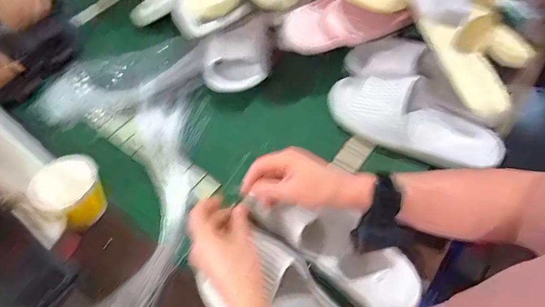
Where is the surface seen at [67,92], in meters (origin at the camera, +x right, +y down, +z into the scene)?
(-0.348, -0.103, 0.588)

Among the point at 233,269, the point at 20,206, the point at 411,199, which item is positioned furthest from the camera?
the point at 20,206

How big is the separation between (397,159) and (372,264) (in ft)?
0.592

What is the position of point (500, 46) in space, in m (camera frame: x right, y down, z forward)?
(0.372, -0.175, 0.565)

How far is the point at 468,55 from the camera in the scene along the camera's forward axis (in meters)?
0.583

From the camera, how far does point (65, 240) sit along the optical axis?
45.1 cm

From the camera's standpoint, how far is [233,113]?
656mm

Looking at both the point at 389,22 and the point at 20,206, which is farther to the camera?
the point at 389,22

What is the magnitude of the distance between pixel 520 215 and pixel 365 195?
0.164m

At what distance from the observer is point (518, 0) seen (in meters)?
0.661

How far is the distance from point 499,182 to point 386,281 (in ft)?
0.571

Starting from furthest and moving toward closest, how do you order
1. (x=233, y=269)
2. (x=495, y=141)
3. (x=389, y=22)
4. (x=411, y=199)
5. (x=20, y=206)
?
(x=389, y=22)
(x=495, y=141)
(x=20, y=206)
(x=411, y=199)
(x=233, y=269)

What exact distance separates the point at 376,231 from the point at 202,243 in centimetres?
20.4

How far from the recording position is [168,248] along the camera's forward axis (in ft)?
1.474

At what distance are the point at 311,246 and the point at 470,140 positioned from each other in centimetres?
30.4

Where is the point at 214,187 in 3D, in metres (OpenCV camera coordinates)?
(-0.084, 0.050, 0.507)

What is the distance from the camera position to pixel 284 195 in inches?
16.43

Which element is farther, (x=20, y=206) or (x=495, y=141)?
(x=495, y=141)

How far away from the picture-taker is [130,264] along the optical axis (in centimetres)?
52.1

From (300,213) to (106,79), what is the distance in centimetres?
42.4

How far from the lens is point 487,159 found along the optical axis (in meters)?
0.511

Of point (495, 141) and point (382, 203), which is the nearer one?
point (382, 203)

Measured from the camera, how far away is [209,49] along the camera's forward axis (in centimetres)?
62.2
